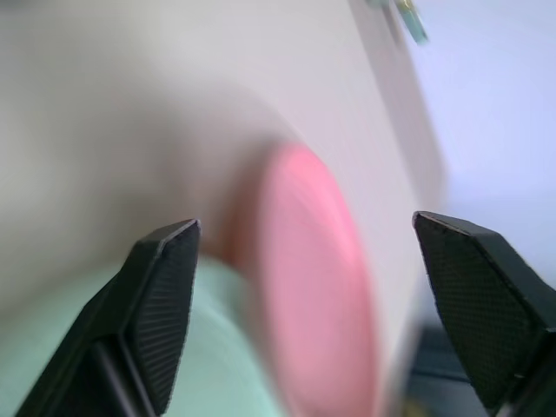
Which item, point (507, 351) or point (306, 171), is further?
point (306, 171)

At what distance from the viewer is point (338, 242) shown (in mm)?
277

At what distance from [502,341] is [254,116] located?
0.195 m

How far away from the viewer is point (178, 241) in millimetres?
84

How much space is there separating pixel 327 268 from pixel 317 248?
1.8cm

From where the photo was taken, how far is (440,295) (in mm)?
90

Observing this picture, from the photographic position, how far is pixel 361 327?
0.286 meters

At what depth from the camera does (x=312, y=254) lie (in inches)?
9.58

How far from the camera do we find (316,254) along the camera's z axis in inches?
9.77

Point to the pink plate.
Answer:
(316,277)

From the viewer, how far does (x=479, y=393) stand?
0.073 m

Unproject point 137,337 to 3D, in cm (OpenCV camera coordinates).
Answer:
(-2.4, 2.3, 6.1)

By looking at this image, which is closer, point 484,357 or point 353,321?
point 484,357

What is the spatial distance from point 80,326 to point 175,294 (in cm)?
2.2

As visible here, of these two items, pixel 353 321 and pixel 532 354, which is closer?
pixel 532 354

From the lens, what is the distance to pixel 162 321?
0.235ft

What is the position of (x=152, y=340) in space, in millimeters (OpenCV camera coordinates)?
(-24, 26, 66)

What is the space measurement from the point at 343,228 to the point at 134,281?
9.33 inches
